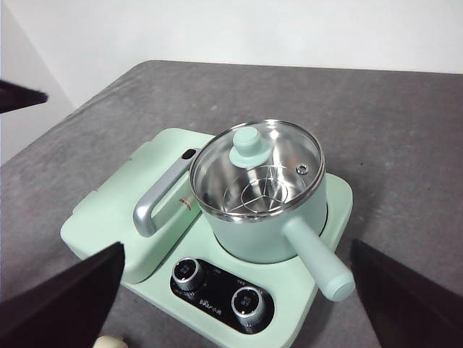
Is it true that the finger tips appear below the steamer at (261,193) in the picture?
yes
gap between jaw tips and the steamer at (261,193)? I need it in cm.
26.7
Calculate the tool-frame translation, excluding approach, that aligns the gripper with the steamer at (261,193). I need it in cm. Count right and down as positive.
[2.9, 9.1]
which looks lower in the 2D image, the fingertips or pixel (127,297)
pixel (127,297)
